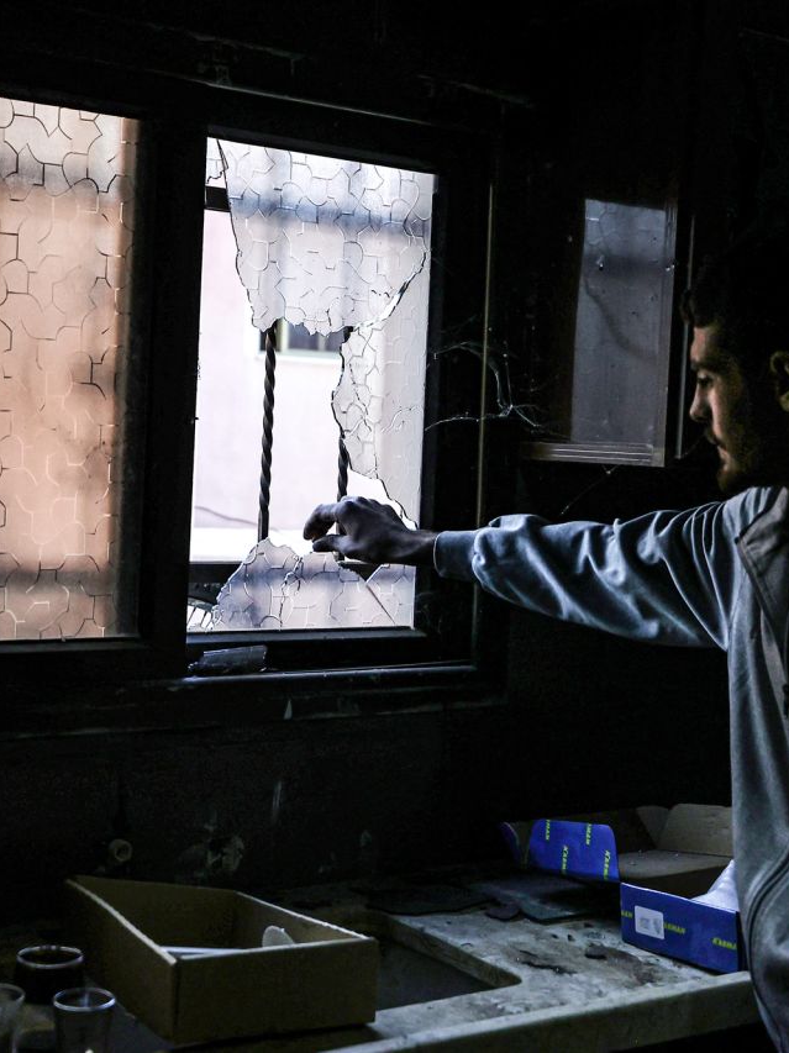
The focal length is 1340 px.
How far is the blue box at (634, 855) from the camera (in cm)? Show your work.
Edges: (501, 831), (731, 831)
Physical size ≈ 34.6 cm
Apparent size = 731 − 501 = 230 px
Distance = focal length × physical size / apparent size = 1340 × 34.6 / 230 = 201.6 cm
